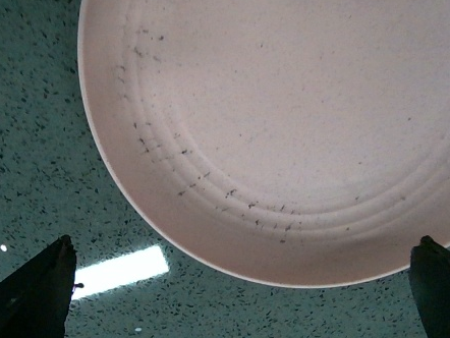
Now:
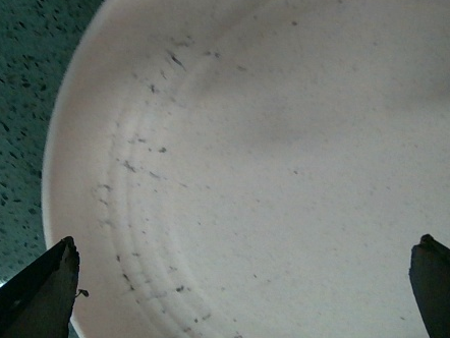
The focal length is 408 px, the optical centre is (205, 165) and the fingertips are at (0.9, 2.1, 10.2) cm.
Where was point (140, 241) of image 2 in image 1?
[151, 113]
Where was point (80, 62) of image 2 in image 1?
out of view
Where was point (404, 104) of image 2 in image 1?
out of view
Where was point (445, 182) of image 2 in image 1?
[376, 44]
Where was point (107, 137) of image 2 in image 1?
[120, 28]
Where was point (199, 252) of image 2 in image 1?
[195, 119]
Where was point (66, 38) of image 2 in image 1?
out of view
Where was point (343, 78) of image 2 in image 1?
out of view
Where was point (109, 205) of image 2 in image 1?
[125, 82]
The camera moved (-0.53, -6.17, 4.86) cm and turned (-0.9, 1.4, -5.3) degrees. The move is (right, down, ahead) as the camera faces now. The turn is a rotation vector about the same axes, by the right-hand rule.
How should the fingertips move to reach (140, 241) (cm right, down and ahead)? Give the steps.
In image 1: (151, 113)
Lens distortion: small
Corrected for the turn = (151, 113) rotated by (0.9, -1.4, 5.3) degrees = (146, 101)
Disparity in y = 101 - 241 = -140 px
Pixels from centre = 101 - 165 = -64 px
Depth = (focal length · move down - pixels from centre · move ahead) / disparity = (408 · (-6.17) - (-64) · 4.86) / (-140) = (-2517.36 - (-311.04)) / (-140) = -2206.32 / (-140) = 15.8 cm
Right of the camera = (x - centre x) · depth / focal length = (140 - 205) · 15.8 / 408 = -2.5 cm
Down from the camera = (y - centre y) · depth / focal length = (241 - 165) · 15.8 / 408 = 2.9 cm
Offset = (right, down, depth) - fingertips = (-2.5, 2.9, 15.8) - (0.9, 2.1, 10.2) = (-3.4, 0.8, 5.6) cm
Between the fingers? no
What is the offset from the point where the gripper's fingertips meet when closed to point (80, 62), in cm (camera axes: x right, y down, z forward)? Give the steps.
In image 1: out of view, so can't triangulate
Depth ≈ 11.2 cm
Right of the camera = (x - centre x) · depth / focal length = (80 - 205) · 11.2 / 408 = -3.4 cm
Down from the camera = (y - centre y) · depth / focal length = (62 - 165) · 11.2 / 408 = -2.8 cm
Offset = (right, down, depth) - fingertips = (-3.4, -2.8, 11.2) - (0.9, 2.1, 10.2) = (-4.3, -4.9, 1.0) cm
Between the fingers? no
